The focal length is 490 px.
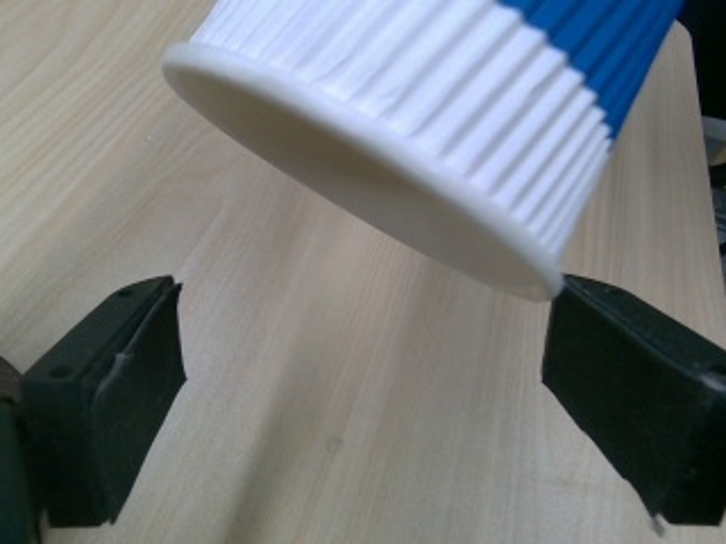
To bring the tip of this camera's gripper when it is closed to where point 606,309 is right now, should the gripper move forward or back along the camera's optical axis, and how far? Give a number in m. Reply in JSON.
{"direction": "back", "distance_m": 0.037}

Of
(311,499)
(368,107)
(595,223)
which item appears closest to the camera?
(368,107)

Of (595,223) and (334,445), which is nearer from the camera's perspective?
(334,445)

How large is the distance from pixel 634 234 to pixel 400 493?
0.18 m

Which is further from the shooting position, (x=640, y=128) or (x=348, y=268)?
(x=640, y=128)

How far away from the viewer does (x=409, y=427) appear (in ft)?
0.58

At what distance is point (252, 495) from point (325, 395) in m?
0.04

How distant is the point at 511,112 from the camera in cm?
6.9

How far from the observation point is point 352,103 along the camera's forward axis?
0.06m

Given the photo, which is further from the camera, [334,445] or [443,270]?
[443,270]

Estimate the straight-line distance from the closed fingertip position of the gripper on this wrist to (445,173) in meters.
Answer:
0.05

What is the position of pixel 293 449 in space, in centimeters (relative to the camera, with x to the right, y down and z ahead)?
(-2.4, 6.0, 16.5)

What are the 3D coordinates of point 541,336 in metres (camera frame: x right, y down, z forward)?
(0.073, 0.027, 0.211)

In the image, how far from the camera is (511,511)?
0.557 feet

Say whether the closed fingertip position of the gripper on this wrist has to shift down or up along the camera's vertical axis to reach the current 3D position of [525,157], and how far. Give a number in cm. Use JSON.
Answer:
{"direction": "up", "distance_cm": 2.3}

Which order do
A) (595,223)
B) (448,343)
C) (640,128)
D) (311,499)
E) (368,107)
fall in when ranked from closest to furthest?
(368,107), (311,499), (448,343), (595,223), (640,128)

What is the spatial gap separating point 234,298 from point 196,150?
0.270 ft

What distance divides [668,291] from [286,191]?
18.3 centimetres

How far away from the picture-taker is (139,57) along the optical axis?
0.26 m

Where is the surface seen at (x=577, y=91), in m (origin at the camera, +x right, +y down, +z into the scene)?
(0.030, -0.026, 0.073)

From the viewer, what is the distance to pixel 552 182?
0.07 meters

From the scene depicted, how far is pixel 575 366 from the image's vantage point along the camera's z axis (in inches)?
3.27

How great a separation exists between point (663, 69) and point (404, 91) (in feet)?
1.24

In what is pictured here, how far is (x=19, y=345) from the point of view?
16.2 cm

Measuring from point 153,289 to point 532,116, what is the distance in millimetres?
69

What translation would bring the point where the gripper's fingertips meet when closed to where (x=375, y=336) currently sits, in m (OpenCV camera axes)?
(0.006, 0.018, 0.081)

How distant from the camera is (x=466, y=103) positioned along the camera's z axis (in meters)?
0.07
